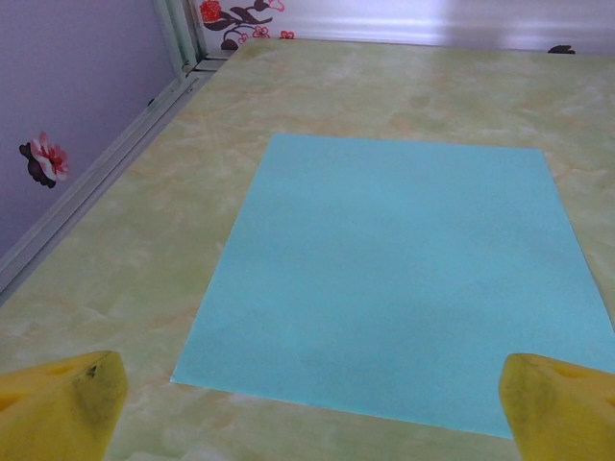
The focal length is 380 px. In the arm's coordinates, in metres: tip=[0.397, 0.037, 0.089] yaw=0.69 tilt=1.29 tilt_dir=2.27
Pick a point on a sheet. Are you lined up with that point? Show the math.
Sheet: pixel (404, 279)
Spot straight below the gripper: (319, 439)
Error right in the image ≈ 0.045 m
Error up in the image ≈ 0.077 m
Image right, in the arm's axes = (cos(yaw), sin(yaw)) = (cos(0.69), sin(0.69)) = (0.771, 0.637)
Image up, in the arm's axes = (-sin(yaw), cos(yaw)) = (-0.637, 0.771)
Move = error right × image right + error up × image up = 0.045 × (0.771, 0.637) + 0.077 × (-0.637, 0.771) = (-0.014, 0.088) m
Target = tip + move = (0.397, 0.037) + (-0.014, 0.088) = (0.383, 0.125) m
Distance to move = √((-0.014)² + 0.088²) = 0.089 m
Lined up (within 0.02 m)? 0.089 ≥ 0.02, so no
